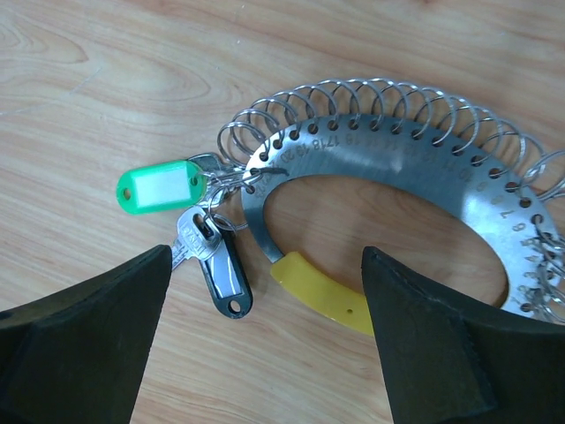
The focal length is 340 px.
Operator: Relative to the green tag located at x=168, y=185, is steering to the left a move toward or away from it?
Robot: toward
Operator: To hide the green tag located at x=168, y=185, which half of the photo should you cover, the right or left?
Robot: left
